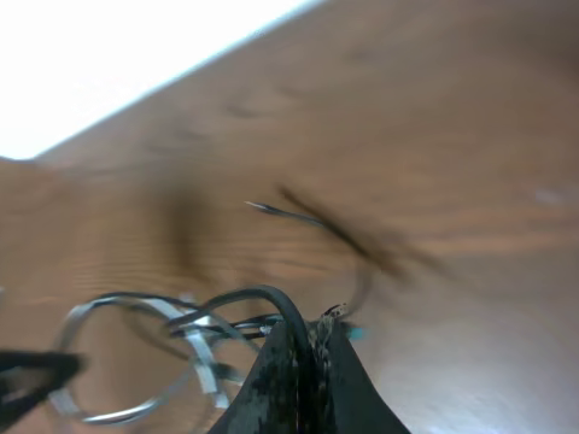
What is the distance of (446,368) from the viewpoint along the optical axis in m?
0.339

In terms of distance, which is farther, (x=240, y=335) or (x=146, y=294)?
(x=146, y=294)

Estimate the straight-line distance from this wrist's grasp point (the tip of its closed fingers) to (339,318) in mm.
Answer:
323

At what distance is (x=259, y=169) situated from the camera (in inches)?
19.58

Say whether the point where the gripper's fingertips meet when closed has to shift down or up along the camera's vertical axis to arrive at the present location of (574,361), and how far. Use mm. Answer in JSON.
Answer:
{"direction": "down", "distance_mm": 75}

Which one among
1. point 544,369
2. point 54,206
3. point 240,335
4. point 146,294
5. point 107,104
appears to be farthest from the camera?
point 54,206

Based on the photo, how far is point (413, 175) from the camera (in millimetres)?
381

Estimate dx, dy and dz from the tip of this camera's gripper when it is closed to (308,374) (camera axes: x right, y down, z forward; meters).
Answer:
(0.001, -0.005, -0.021)

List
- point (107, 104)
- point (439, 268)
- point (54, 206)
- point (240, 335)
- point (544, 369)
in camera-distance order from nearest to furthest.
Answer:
point (544, 369) < point (439, 268) < point (240, 335) < point (107, 104) < point (54, 206)

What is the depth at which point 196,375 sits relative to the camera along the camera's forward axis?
51.4cm

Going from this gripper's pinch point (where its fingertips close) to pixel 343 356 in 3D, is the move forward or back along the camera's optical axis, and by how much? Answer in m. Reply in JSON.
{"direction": "back", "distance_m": 0.021}

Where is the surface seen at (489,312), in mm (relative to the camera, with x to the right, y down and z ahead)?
(169, 81, 326)

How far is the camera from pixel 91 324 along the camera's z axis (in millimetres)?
673

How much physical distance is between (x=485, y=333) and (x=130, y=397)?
19.93 inches

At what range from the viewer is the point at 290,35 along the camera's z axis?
0.499m

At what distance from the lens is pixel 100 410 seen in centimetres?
62.4

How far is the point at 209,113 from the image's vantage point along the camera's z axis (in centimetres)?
57.0

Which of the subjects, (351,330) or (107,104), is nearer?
(351,330)

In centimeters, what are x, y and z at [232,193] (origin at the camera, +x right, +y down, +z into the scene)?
(-7.5, -3.1, 52.0)

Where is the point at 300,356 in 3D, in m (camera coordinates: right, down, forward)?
(0.002, 0.028, 0.080)

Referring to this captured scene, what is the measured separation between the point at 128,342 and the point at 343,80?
494 mm

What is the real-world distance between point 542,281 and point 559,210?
0.193ft

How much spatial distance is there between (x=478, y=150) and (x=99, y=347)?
2.074 ft

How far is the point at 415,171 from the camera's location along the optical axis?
0.380m

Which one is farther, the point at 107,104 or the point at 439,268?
the point at 107,104

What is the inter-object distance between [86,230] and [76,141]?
19.8cm

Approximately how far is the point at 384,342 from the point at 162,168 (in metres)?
0.426
